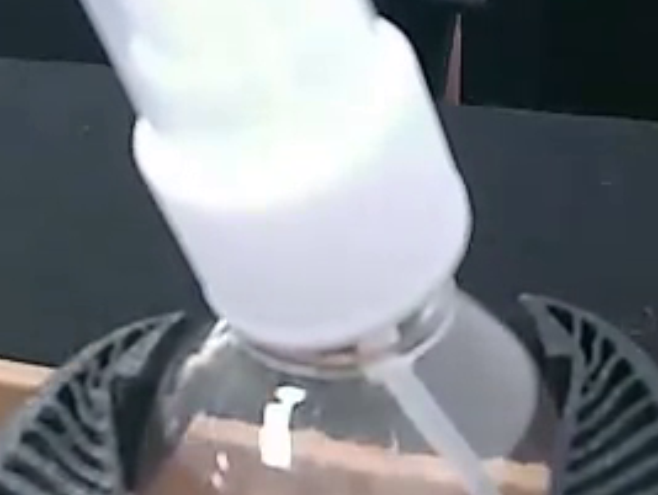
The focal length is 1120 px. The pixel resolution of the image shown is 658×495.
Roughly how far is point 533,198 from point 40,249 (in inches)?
5.05

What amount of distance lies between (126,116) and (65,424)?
0.242m

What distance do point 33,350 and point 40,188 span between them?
0.216 feet

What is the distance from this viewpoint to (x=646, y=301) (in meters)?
0.262

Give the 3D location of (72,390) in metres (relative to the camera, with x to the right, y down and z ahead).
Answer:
(-0.025, 0.014, 0.114)

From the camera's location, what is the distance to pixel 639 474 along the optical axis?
0.322ft

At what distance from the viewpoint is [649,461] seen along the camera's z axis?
0.099 meters

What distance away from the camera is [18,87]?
1.181 ft

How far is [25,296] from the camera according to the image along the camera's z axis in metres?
0.277

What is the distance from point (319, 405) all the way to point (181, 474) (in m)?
0.016

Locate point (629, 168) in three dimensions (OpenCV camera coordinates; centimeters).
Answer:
(8.4, -2.2, 30.7)

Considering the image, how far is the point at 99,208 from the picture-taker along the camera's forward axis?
30.4 cm

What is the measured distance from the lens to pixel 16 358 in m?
0.261

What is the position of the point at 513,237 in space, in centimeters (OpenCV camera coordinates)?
(4.7, -0.2, 28.5)

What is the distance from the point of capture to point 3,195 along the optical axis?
0.311 meters

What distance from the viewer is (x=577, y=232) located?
0.284 m

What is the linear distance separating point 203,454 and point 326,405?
0.044ft
